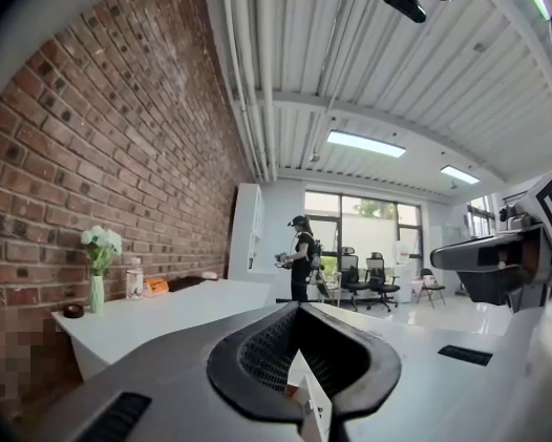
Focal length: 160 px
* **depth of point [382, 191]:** 3.45 m.
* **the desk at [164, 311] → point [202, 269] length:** 0.88 m.
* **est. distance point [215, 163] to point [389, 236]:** 4.06 m.
